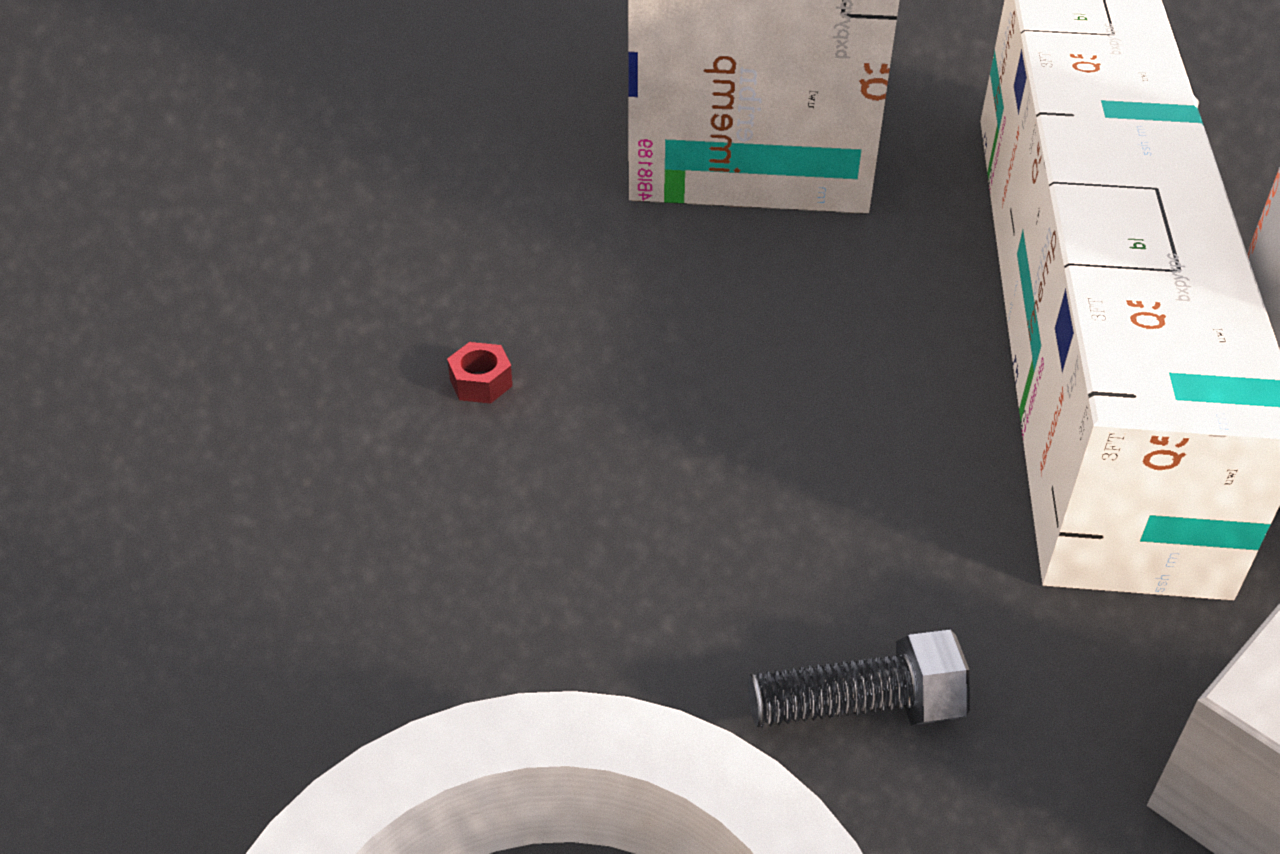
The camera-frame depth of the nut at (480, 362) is 32.8 cm.
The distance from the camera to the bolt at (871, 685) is 25.5 cm.
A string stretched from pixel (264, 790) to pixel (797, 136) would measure 20.5 cm.
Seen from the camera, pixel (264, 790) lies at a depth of 25.1 cm.
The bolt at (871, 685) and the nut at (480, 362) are 12.4 cm apart.
